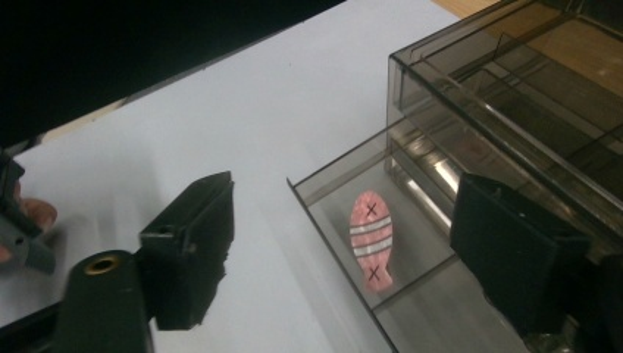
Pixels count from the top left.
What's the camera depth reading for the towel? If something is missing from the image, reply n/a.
n/a
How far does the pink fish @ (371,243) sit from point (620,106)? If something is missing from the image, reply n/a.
Approx. 144 mm.
